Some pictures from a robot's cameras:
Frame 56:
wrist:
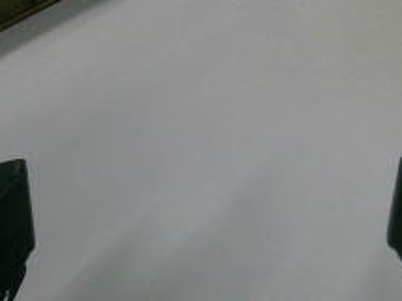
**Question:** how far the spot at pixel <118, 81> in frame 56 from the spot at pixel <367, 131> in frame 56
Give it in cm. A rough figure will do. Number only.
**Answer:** 11

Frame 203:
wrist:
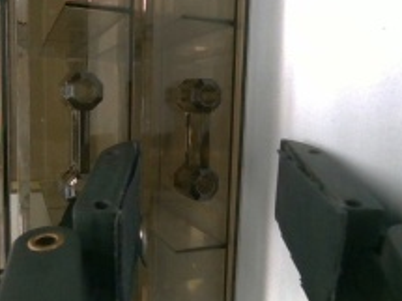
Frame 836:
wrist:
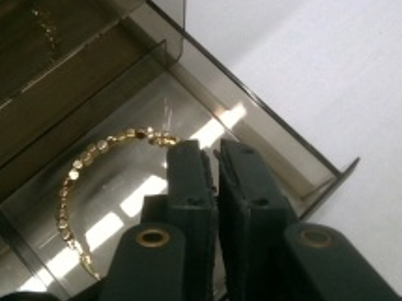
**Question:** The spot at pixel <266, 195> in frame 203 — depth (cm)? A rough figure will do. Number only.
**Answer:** 12

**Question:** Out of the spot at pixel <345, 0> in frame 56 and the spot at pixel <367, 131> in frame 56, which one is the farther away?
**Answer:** spot at pixel <345, 0> in frame 56

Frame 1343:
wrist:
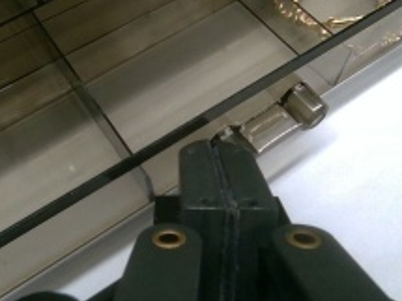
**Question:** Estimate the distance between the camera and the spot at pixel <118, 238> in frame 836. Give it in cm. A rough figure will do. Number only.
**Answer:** 12

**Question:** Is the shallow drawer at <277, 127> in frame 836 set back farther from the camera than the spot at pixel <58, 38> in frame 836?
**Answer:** yes

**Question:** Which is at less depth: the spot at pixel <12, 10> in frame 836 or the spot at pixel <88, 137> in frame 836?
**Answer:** spot at pixel <12, 10> in frame 836

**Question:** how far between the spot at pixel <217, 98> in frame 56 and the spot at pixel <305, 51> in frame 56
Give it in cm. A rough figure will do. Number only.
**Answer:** 5

